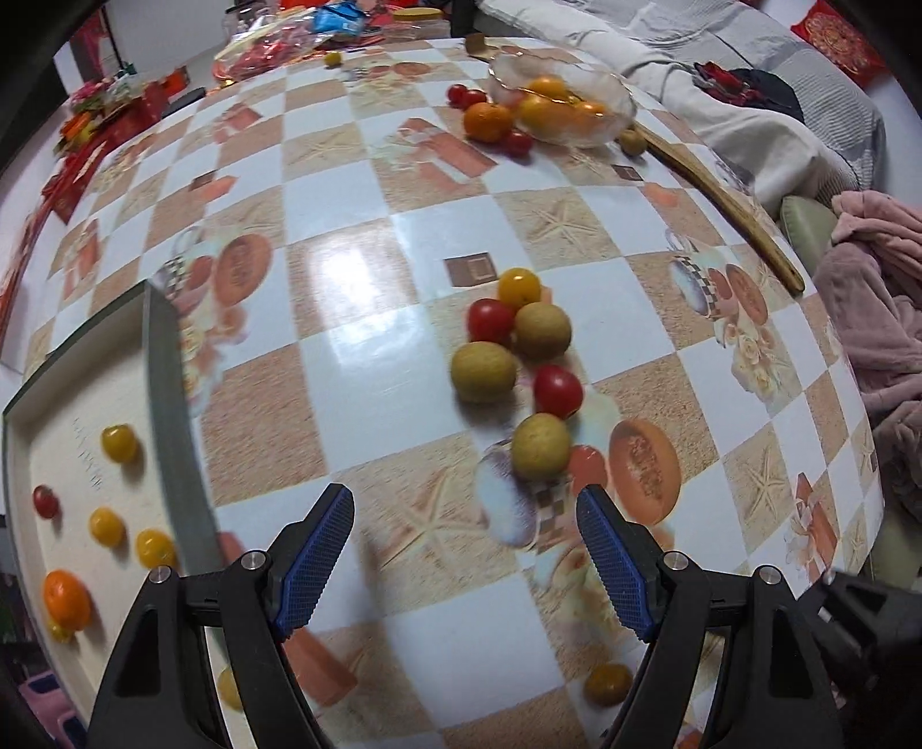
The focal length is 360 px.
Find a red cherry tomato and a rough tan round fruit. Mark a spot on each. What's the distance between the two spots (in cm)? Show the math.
Red cherry tomato: at (558, 391), depth ≈ 14.2 cm
Rough tan round fruit: at (482, 365), depth ≈ 13.7 cm
Gap across the image ≈ 3.3 cm
Depth gap = 14.2 − 13.7 = 0.5 cm
Straight-line distance = √(gap across the image² + depth gap²) = √(3.3² + 0.5²) = 3.3 cm
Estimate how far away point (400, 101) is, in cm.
23.1
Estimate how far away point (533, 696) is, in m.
0.117
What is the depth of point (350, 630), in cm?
12.2
